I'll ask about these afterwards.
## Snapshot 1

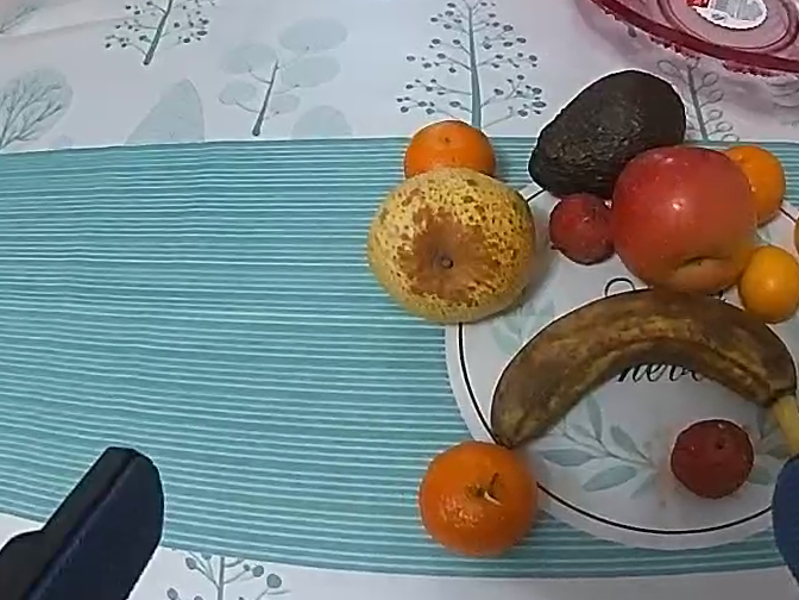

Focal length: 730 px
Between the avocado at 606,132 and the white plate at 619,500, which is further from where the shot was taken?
The avocado.

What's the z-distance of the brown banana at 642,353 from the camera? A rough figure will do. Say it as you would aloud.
Thirty centimetres.

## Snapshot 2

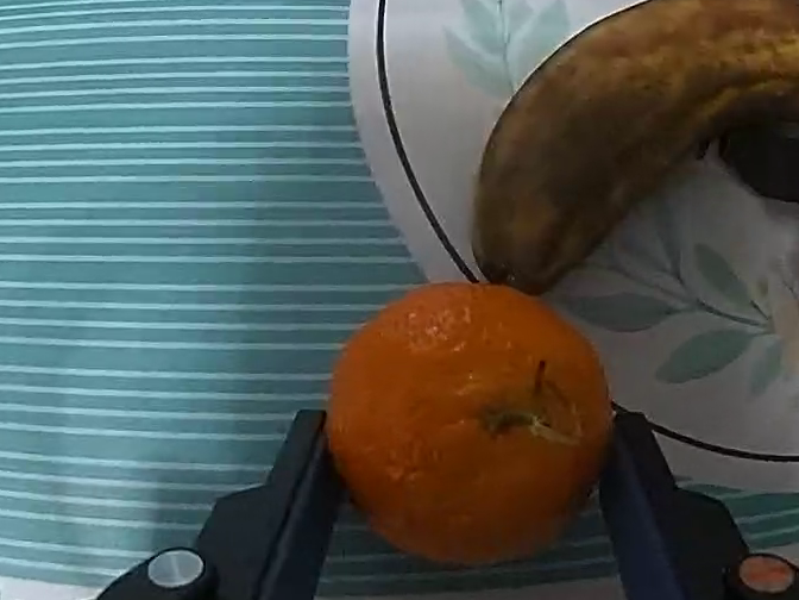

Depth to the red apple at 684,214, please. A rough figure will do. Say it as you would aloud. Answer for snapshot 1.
Twenty-nine centimetres.

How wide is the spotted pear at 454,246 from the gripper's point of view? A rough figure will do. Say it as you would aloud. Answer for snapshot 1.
Seven centimetres.

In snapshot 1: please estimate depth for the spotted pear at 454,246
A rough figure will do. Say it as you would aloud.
Thirty centimetres.

